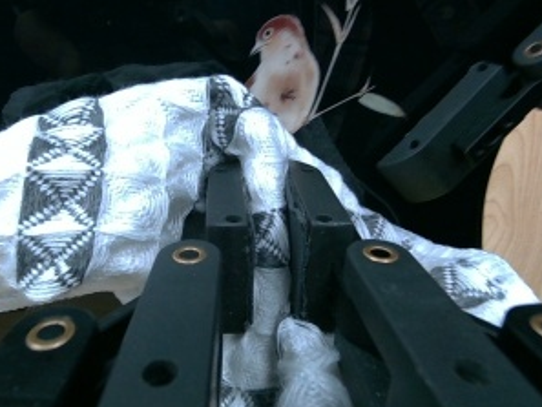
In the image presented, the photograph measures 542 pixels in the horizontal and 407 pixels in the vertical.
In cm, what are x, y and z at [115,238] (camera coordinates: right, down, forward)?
(-3.6, 0.8, 9.0)

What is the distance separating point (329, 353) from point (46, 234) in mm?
67

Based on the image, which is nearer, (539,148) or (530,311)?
(530,311)

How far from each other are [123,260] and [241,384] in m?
0.04

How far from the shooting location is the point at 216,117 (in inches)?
4.08

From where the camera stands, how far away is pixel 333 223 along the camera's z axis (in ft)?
0.27

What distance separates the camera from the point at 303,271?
0.09 metres

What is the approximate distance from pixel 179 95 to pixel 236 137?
0.72 inches

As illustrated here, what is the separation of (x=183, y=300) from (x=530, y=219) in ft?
0.88

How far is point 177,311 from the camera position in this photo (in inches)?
2.34

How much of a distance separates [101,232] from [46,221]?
12 millimetres

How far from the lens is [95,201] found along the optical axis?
0.09 meters

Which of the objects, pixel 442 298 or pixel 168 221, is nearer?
pixel 442 298

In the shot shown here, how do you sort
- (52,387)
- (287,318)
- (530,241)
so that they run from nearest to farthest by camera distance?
1. (52,387)
2. (287,318)
3. (530,241)

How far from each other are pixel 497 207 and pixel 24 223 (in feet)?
0.91

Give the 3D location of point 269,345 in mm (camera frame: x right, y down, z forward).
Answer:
(-1, 32, 90)

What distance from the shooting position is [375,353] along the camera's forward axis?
0.243ft

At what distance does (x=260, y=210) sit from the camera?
0.10m

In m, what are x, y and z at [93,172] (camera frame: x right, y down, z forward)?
(-0.042, -0.007, 0.090)

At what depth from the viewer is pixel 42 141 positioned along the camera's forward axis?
8.8cm

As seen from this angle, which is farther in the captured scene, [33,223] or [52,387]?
[33,223]

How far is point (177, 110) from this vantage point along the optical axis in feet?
0.33

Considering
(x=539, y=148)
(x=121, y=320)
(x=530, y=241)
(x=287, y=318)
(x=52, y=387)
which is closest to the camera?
(x=52, y=387)
